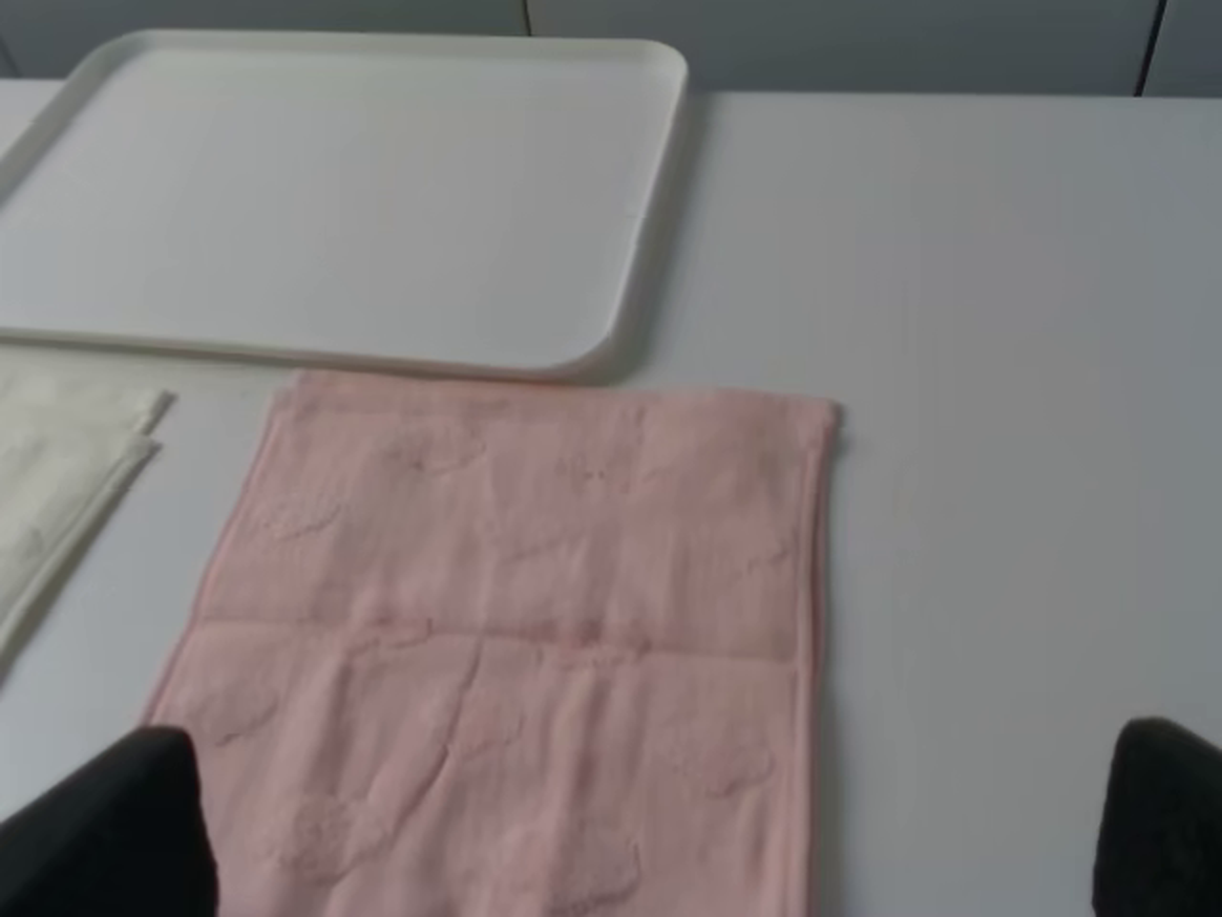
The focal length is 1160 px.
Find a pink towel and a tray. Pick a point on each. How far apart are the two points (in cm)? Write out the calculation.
Pink towel: pixel (535, 633), depth ≈ 41.9 cm
Tray: pixel (342, 190), depth ≈ 60.1 cm
Difference in the image plane ≈ 23.0 cm
Depth difference = 60.1 − 41.9 = 18.2 cm
Distance = √(difference in the image plane² + depth difference²) = √(23.0² + 18.2²) = 29.3 cm
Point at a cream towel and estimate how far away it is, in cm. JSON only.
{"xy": [56, 476], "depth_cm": 49.3}
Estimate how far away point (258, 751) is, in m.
0.397
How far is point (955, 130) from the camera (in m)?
0.591
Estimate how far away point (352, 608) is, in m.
0.436
